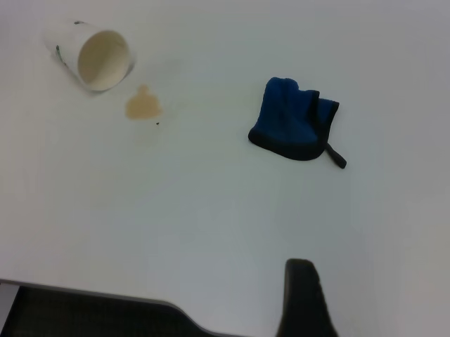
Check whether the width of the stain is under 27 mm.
No
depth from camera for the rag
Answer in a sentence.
The camera sees the rag at a depth of 577 mm.
